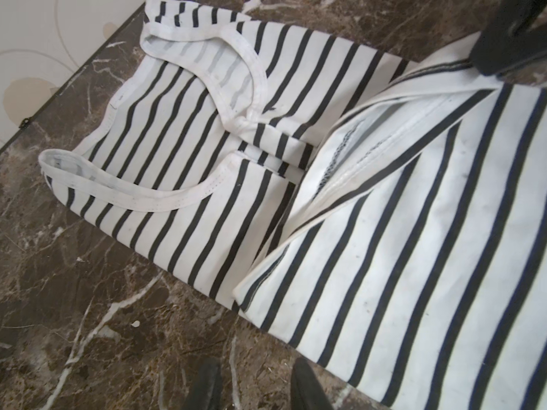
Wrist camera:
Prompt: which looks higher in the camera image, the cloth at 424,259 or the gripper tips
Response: the cloth at 424,259

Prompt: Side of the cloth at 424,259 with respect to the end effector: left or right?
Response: right

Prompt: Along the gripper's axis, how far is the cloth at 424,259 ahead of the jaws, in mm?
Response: approximately 67 millimetres

